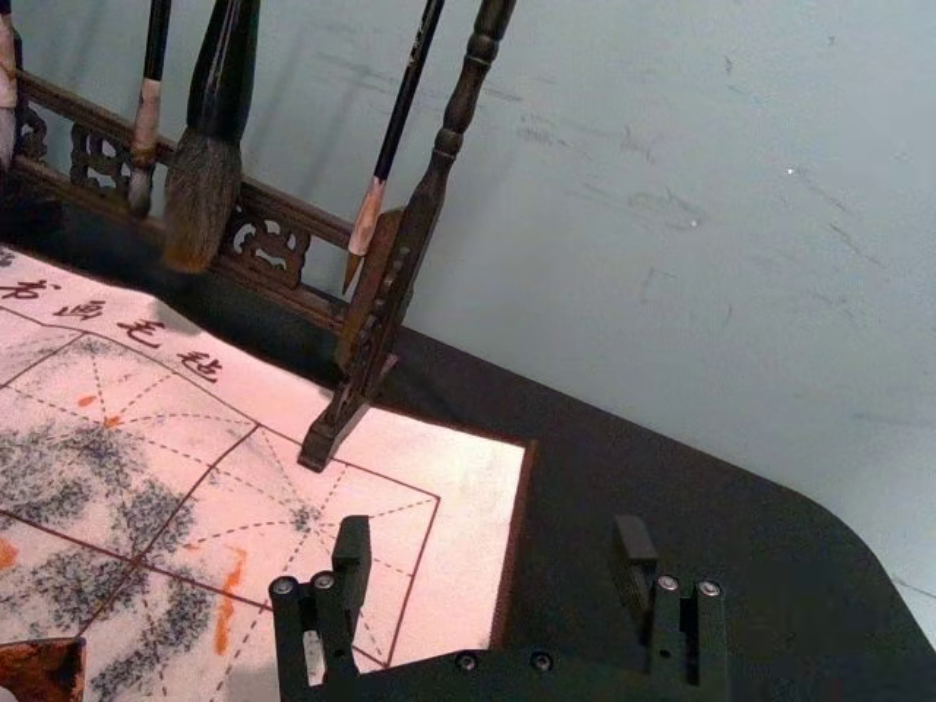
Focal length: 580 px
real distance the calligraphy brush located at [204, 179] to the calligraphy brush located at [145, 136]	1.9 in
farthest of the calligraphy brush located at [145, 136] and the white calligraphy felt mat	The calligraphy brush
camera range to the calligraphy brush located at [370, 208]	10.3 in
